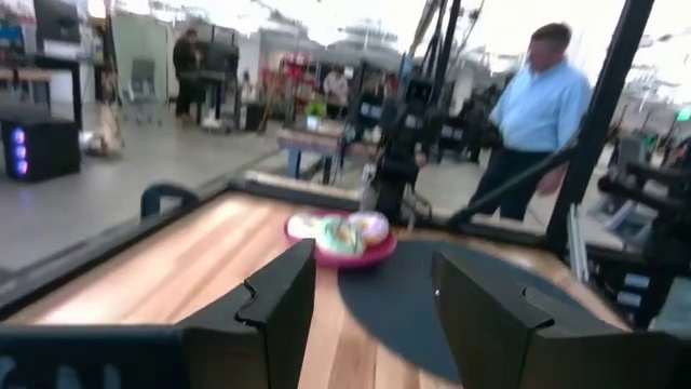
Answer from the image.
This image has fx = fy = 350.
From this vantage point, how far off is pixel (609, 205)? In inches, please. 109.2in
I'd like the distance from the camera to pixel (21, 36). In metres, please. 3.405m
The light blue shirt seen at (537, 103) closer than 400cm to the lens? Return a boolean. True
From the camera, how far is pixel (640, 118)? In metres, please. 3.343m
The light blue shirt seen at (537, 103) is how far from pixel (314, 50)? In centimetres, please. 305.3cm
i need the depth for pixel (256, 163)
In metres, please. 4.121m
